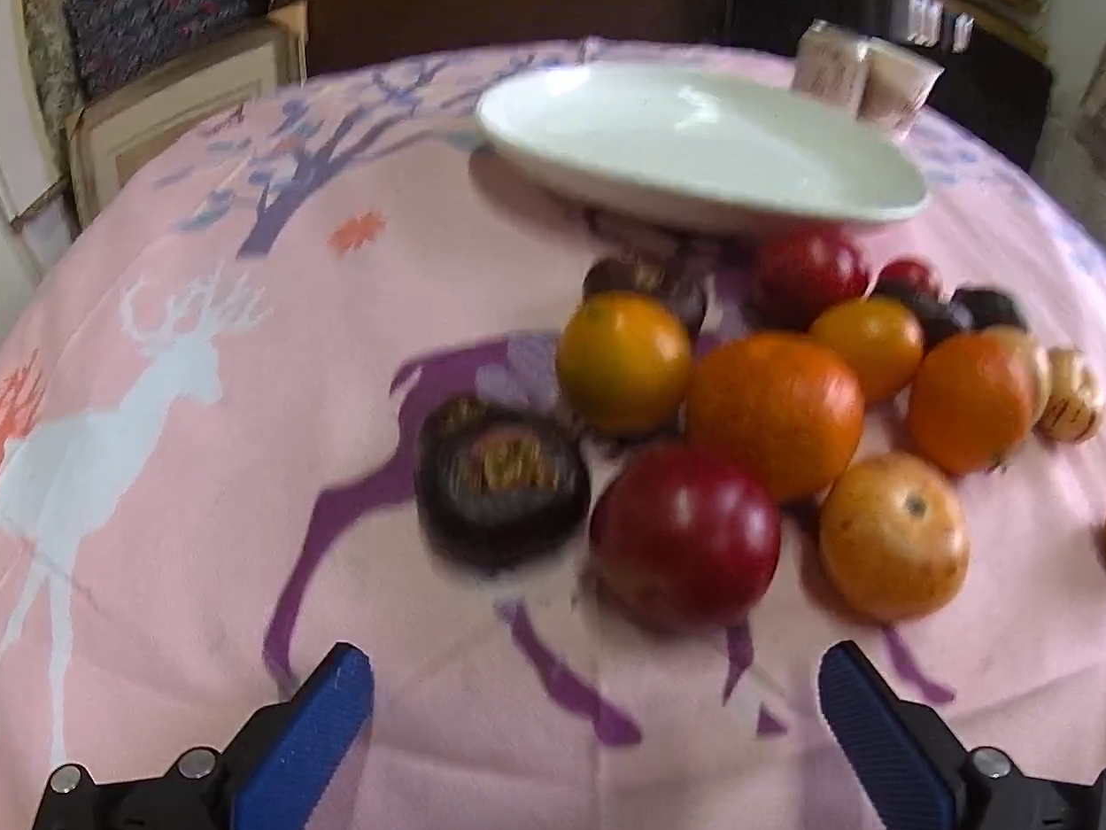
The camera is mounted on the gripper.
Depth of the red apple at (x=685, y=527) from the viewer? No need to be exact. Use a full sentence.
From the lens, the red apple at (x=685, y=527) is about 4 inches away.
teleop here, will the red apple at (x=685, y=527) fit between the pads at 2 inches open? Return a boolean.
True
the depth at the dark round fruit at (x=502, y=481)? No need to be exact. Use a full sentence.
Seen from the camera, the dark round fruit at (x=502, y=481) lies at a depth of 5 inches.
